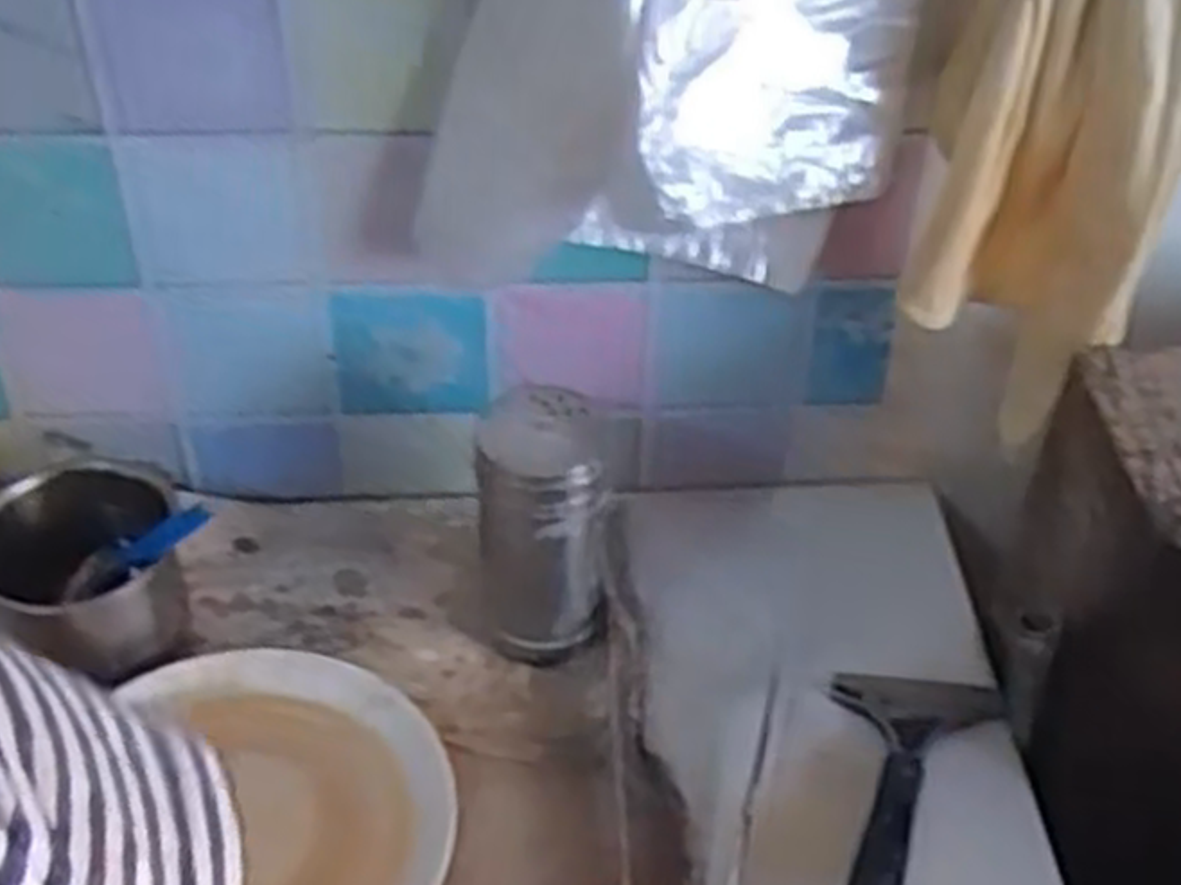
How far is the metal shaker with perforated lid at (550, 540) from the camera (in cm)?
83.6
